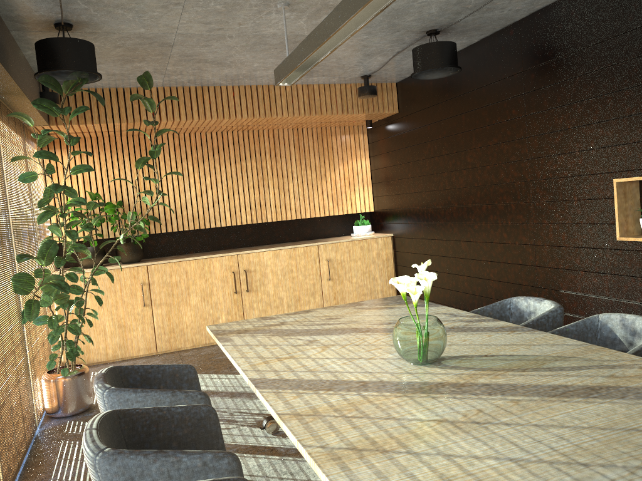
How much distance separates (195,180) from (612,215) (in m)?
5.66

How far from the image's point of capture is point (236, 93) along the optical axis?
24.0 ft

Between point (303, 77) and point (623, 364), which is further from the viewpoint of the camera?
point (303, 77)

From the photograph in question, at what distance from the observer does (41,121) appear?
20.6 ft

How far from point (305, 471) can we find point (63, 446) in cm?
224

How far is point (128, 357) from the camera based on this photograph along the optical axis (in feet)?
24.6

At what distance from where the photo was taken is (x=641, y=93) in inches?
172

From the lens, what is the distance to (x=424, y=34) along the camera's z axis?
18.9 feet

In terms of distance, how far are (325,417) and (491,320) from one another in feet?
6.13

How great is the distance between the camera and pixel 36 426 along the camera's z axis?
16.6ft

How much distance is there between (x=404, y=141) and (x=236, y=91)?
250 cm

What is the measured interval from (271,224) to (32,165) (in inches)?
139

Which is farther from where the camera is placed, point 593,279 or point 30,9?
point 593,279

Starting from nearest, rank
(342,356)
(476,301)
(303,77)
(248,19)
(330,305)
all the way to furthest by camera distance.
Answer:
(342,356) < (248,19) < (476,301) < (303,77) < (330,305)

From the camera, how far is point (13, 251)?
4.96 meters

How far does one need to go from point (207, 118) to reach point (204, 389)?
344 cm

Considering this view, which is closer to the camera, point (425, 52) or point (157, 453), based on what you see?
point (157, 453)

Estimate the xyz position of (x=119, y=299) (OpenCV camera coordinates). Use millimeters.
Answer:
(-2684, 789, 7403)

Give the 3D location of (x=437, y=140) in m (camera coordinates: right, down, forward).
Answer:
(1.52, -1.30, 7.21)

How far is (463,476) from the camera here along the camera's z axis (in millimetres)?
1777

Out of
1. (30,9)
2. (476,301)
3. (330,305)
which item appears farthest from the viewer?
(330,305)

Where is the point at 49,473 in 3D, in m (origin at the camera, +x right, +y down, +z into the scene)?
(-2.06, 1.77, 4.21)

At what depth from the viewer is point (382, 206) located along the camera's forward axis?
29.4ft
